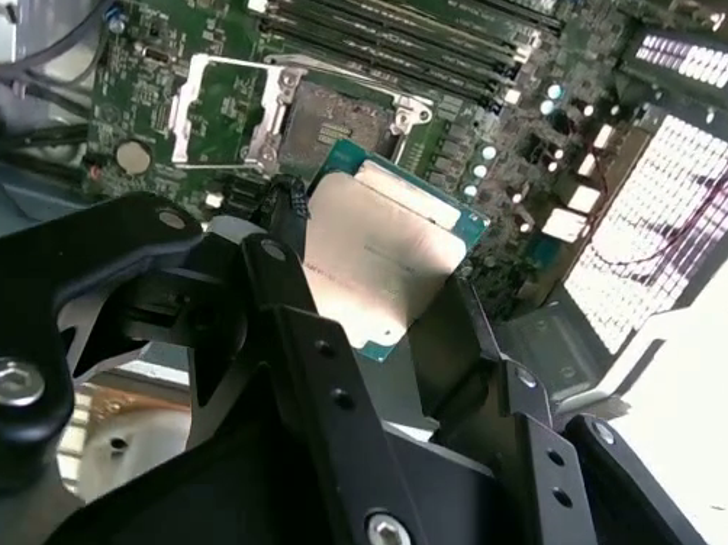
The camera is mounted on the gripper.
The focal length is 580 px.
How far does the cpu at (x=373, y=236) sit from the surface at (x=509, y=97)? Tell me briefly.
~0.216 m

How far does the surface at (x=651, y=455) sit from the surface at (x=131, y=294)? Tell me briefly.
~0.552 m

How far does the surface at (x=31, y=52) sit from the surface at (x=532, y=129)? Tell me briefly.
~0.277 m

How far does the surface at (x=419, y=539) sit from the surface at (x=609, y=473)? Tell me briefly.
~0.058 m

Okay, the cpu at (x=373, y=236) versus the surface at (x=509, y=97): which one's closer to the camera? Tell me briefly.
The cpu at (x=373, y=236) is the nearer one.

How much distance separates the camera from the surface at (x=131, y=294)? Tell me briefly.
It's 0.100 m away.

